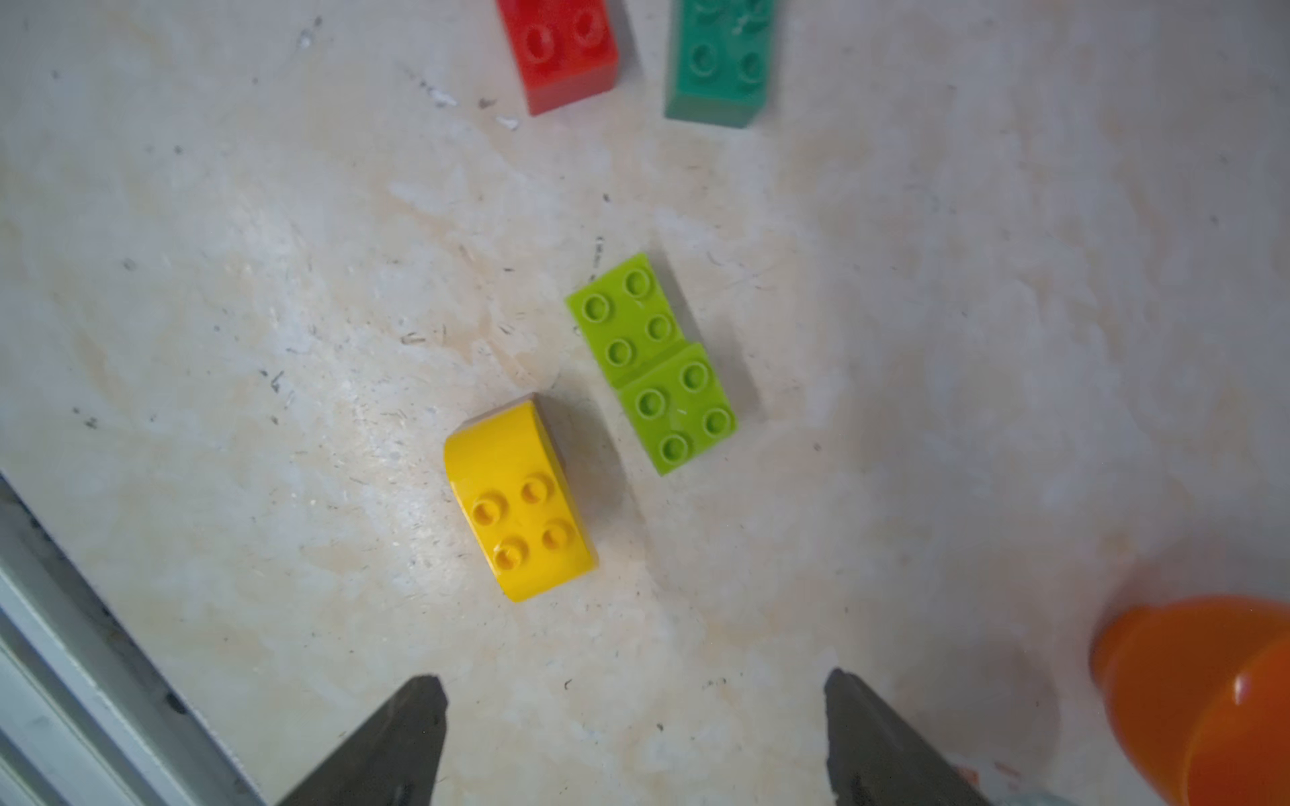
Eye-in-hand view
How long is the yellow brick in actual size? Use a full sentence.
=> Lengthwise, the yellow brick comes in at around 6.0 centimetres.
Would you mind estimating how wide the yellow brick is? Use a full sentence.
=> The span of the yellow brick from edge to edge is 3.4 centimetres.
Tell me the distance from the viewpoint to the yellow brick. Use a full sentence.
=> Measured from the camera, the yellow brick is 14.9 centimetres away.
